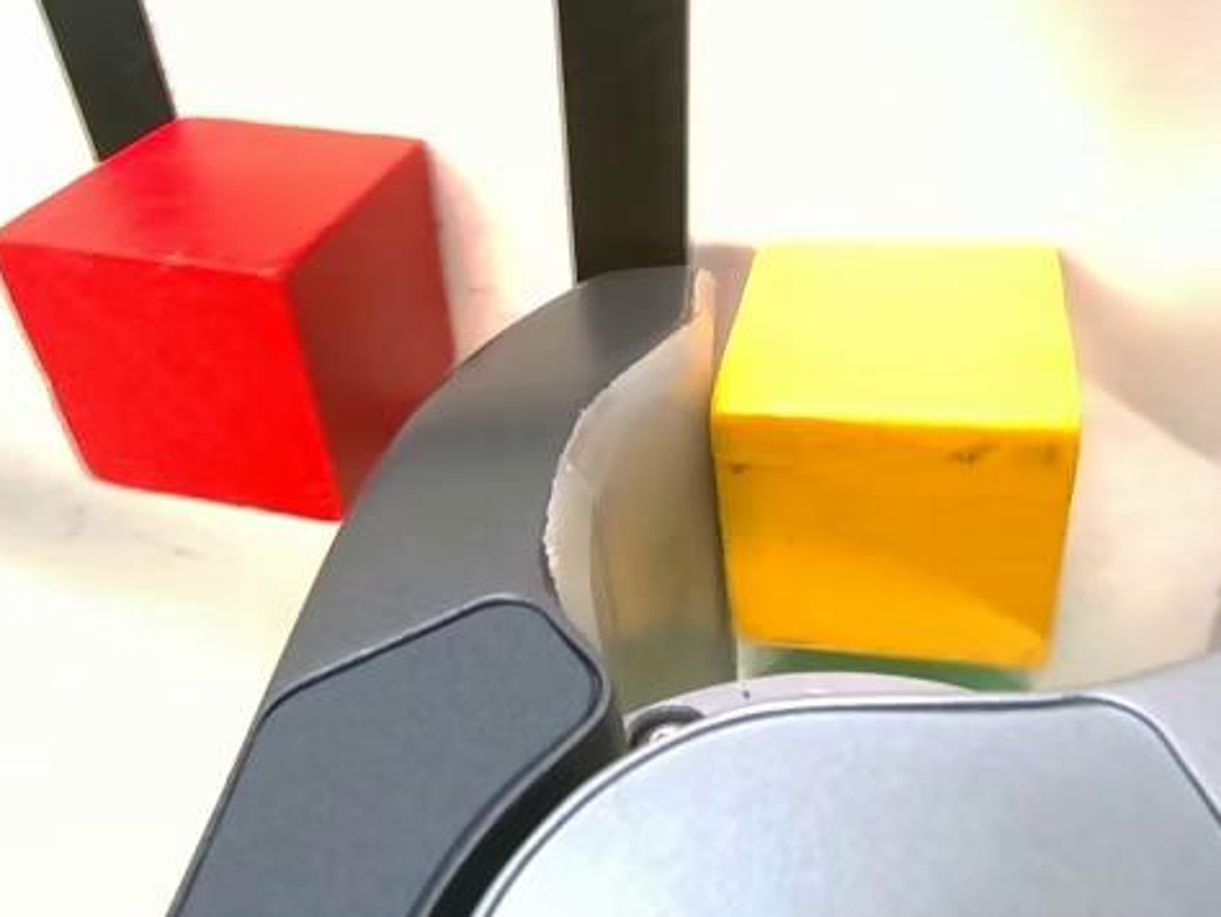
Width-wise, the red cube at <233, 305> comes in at 0.059 m.
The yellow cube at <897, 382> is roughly 0.039 m across.
